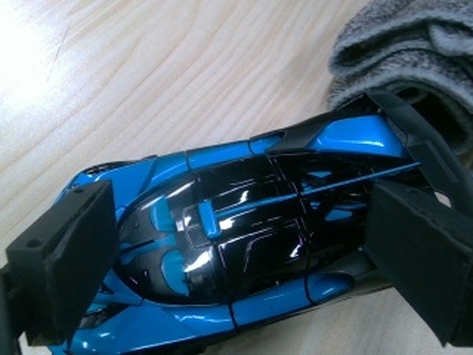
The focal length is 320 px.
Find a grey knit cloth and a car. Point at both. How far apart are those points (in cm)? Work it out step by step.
Grey knit cloth: at (429, 49), depth ≈ 12.5 cm
Car: at (241, 212), depth ≈ 9.7 cm
Gap in the image plane ≈ 9.8 cm
Depth gap = 12.5 - 9.7 = 2.8 cm
Straight-line distance = √(gap in the image plane² + depth gap²) = √(9.8² + 2.8²) = 10.2 cm
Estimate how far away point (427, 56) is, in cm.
12.5
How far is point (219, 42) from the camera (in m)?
0.180
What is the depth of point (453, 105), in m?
0.128
